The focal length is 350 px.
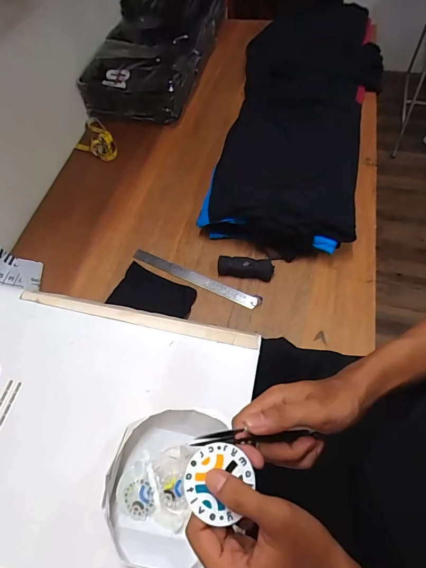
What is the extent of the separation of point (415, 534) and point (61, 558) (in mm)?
420

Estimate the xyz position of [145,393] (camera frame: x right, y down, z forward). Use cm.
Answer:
(-10.4, 16.8, 54.3)

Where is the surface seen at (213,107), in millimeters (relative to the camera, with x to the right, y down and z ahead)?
(1, -554, 1109)

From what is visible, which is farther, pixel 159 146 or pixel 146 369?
pixel 159 146

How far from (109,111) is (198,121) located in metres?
0.295

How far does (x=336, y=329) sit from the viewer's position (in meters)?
0.758

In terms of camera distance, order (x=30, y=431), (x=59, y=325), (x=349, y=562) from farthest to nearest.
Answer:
(x=59, y=325)
(x=30, y=431)
(x=349, y=562)

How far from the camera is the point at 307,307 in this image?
0.787m

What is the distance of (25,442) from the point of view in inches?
20.62

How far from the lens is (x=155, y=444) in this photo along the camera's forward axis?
499 millimetres

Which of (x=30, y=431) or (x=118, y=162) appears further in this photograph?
(x=118, y=162)

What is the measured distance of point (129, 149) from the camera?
1.073m

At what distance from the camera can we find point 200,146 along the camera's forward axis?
42.12 inches

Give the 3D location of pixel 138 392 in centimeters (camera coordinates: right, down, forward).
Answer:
(-11.5, 16.7, 54.4)

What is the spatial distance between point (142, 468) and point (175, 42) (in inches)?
49.15

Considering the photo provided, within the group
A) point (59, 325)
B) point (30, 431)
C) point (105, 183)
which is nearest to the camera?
point (30, 431)

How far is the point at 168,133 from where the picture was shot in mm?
1106

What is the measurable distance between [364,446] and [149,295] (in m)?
0.537

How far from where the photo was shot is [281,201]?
826 mm

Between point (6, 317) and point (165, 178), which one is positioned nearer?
point (6, 317)

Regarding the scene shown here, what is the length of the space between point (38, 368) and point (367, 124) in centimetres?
114.2

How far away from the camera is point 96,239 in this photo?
36.81 inches

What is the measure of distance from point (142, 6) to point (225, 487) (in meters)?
1.476
